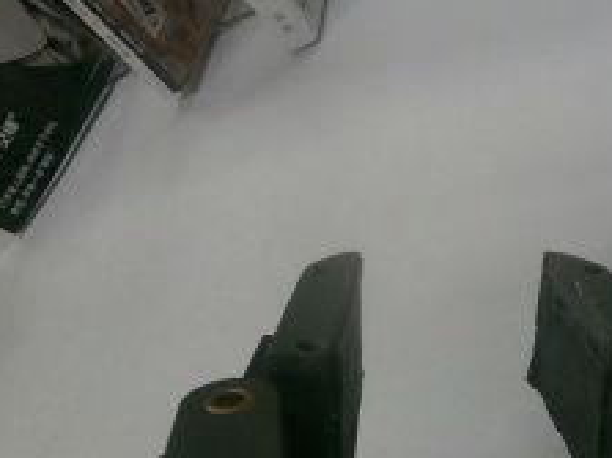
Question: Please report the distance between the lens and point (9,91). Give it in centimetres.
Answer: The depth is 36.1 centimetres.

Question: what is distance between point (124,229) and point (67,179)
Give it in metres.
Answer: I'd say 0.093 metres.

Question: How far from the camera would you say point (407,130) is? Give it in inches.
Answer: Approximately 8.0 inches.

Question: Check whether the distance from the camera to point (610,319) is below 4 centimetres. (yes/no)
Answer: No

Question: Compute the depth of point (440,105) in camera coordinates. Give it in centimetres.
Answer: Somewhere near 19.8 centimetres.

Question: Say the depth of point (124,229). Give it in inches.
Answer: I'd say 11.3 inches.

